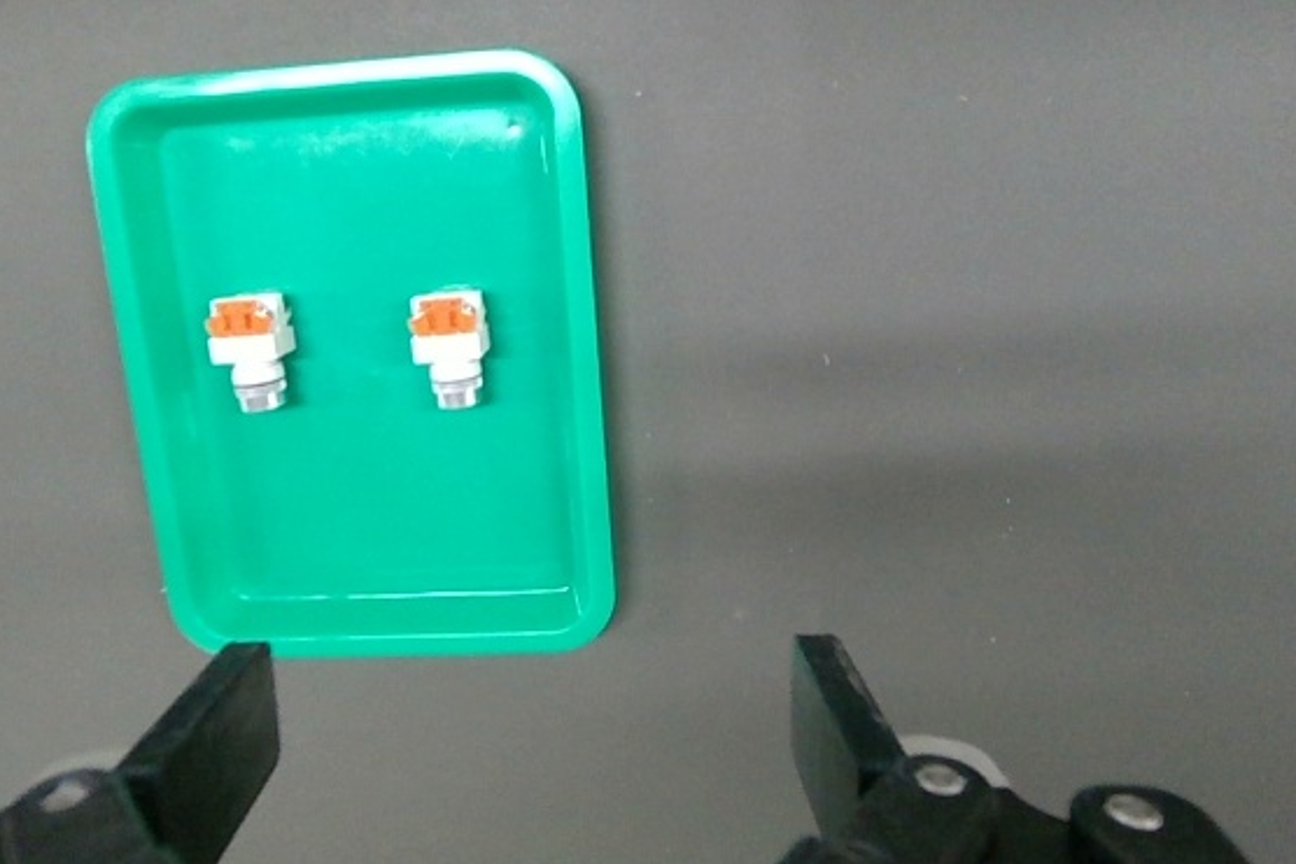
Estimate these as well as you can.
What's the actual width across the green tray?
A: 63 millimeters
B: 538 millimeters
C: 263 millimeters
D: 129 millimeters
C

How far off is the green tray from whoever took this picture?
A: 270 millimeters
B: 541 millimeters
B

